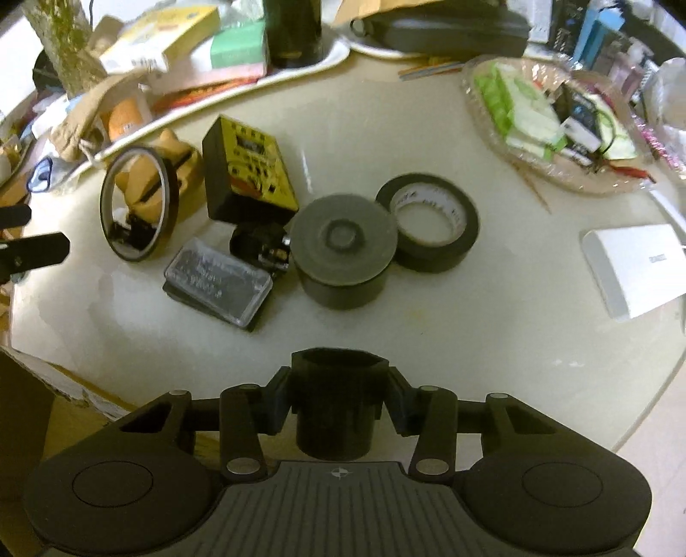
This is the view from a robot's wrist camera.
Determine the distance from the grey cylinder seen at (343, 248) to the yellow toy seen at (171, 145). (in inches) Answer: Approximately 6.1 in
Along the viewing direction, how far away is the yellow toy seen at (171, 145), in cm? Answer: Approximately 19.4 cm
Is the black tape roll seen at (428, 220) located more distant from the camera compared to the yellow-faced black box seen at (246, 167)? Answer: Yes
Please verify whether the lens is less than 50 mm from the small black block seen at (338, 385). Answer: No
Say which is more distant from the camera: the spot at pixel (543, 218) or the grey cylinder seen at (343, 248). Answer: The spot at pixel (543, 218)
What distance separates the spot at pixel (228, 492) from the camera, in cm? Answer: Approximately 4.7 cm
